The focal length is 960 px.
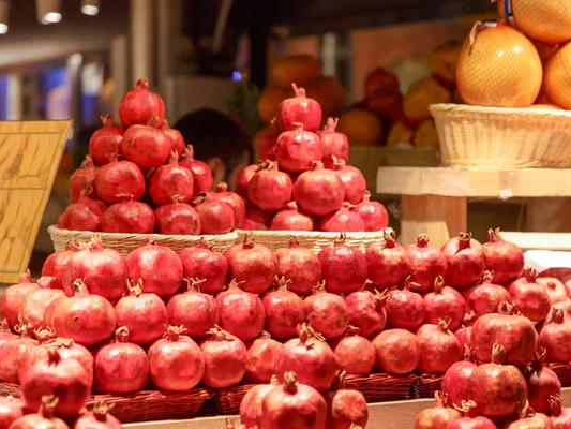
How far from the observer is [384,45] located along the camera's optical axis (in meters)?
5.97

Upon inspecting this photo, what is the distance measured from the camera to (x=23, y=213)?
3.19m

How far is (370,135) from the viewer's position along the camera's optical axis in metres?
4.64

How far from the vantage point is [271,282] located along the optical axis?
2.53 meters

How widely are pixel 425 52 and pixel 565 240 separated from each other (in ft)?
8.87

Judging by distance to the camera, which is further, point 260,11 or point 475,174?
point 260,11

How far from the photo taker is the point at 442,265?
2.67 meters

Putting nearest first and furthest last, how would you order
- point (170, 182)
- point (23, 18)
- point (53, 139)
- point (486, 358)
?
point (486, 358) → point (170, 182) → point (53, 139) → point (23, 18)

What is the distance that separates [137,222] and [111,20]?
12.0ft

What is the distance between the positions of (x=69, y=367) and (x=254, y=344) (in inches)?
27.6

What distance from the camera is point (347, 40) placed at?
612 cm

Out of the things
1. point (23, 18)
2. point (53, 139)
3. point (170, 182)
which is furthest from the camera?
point (23, 18)

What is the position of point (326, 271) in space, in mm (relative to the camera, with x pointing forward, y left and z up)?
(2609, -110, -155)

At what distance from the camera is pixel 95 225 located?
277cm

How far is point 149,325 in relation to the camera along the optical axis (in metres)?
2.26

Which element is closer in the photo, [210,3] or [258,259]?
[258,259]

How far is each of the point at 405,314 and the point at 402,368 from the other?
0.15 meters

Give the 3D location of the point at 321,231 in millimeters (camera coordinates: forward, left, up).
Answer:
(3049, -115, -53)

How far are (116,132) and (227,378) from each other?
94 centimetres

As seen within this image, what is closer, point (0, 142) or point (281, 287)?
point (281, 287)

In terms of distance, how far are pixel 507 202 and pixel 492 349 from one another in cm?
210

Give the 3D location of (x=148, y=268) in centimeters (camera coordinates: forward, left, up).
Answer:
(234, 33, -13)

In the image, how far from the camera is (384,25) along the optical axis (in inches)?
222
